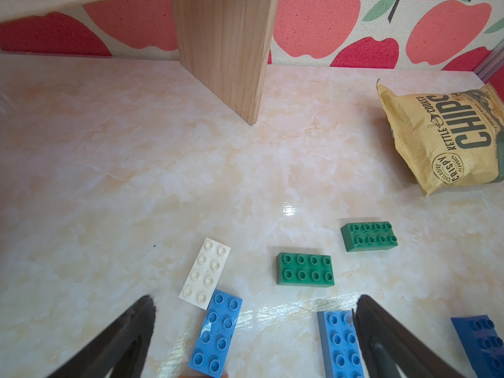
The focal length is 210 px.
(1) To be horizontally centred in the wrist-camera photo, does the blue brick at (492, 364) need to move right or left? Format: JSON
Solution: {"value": "left"}
(2) Which horizontal direction in the frame should the gripper slide to line up with the white brick at (202, 278)? Format: JSON
Solution: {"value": "left"}
(3) When the mid-blue brick at (209, 356) is moved to the blue brick at (492, 364), does it go right or left in the photo? Format: JSON
Solution: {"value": "right"}
(4) quick one: in the image, would the white brick at (202, 278) go down or up to get to the mid-blue brick at (209, 356)? Format: JSON
Solution: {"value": "down"}
